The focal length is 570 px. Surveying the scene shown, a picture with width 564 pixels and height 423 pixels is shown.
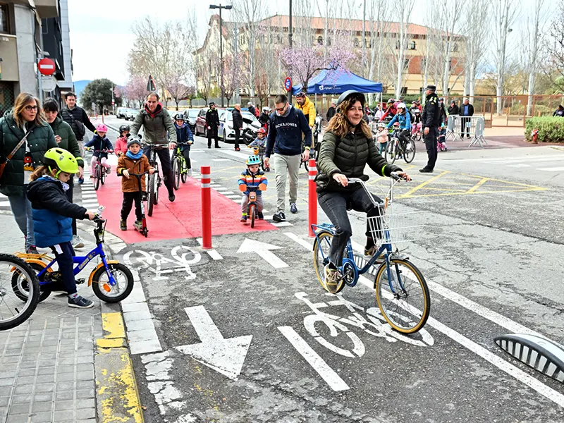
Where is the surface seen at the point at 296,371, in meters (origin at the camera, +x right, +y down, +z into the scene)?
(0.10, 1.16, 4.16)

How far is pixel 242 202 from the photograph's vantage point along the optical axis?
9.28 metres

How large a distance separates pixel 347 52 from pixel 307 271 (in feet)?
159

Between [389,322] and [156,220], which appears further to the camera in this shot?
[156,220]

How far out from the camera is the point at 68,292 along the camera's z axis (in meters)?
5.26

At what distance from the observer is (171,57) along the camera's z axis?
67.4 metres

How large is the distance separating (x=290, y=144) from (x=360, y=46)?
2561 inches

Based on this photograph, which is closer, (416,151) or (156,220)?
(156,220)

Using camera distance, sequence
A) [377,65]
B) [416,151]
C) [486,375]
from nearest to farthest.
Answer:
[486,375] < [416,151] < [377,65]

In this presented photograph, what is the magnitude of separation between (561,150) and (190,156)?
1401 cm

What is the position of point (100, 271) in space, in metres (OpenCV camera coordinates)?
(-1.69, 0.56, 5.35)

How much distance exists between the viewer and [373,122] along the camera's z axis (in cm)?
3019

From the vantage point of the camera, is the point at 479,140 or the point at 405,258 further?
the point at 479,140

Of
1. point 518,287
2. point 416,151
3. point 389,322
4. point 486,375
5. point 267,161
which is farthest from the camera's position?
point 416,151

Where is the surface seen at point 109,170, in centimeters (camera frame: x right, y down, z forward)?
(-425, -102, 1416)

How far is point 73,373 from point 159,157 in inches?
277

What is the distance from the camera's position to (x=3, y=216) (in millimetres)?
9742

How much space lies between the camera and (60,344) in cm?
444

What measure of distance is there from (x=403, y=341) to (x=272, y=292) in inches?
65.3

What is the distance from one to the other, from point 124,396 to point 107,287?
1902 millimetres

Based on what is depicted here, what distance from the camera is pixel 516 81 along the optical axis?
224 ft

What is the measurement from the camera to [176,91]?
233 feet

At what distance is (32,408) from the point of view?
3.48 m
